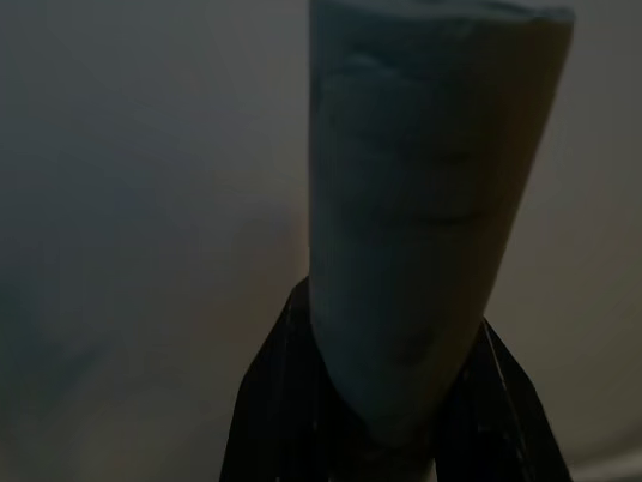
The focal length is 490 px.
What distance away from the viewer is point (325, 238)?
0.191 ft

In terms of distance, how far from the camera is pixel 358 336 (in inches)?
2.41

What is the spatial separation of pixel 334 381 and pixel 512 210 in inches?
1.29

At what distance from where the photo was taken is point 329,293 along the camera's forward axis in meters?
0.06

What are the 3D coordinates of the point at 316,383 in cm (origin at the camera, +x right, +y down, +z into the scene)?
(0.0, 1.9, 6.5)

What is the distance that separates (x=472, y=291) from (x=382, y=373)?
0.051 feet

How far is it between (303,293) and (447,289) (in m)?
0.03

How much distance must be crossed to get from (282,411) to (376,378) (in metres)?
0.01

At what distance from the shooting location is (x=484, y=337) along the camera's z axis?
72mm

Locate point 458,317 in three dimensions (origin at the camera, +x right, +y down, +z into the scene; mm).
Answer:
(17, 10, 60)

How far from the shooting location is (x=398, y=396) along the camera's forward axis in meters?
0.07

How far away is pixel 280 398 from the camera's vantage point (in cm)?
6.3

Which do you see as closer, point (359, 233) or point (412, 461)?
point (359, 233)

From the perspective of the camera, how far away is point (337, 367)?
6.6 centimetres

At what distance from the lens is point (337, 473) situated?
0.08 meters

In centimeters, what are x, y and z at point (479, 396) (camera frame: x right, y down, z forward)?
(2.1, 2.1, 6.4)

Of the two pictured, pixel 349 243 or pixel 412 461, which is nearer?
pixel 349 243

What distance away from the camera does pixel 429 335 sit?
0.06 m

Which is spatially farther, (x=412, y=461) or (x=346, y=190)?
(x=412, y=461)
